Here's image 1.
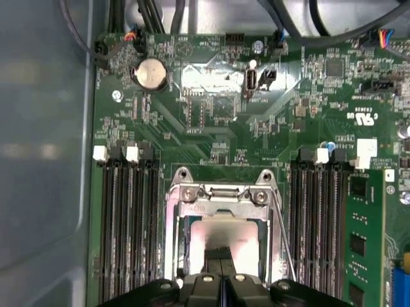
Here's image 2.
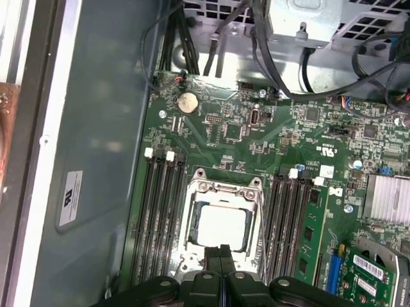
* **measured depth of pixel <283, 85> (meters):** 0.220
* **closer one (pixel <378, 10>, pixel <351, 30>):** pixel <378, 10>
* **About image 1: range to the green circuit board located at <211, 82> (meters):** 0.172
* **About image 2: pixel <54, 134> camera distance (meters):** 0.104
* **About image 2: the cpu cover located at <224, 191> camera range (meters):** 0.244
